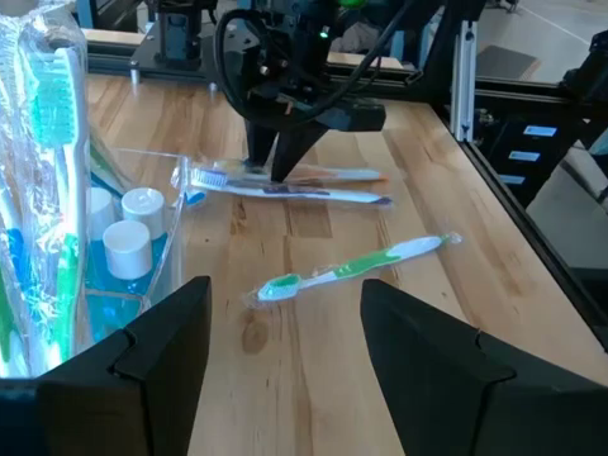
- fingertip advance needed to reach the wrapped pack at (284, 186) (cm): 29.2
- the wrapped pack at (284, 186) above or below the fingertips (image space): above
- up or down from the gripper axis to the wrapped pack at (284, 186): down
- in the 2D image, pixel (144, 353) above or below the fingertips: below
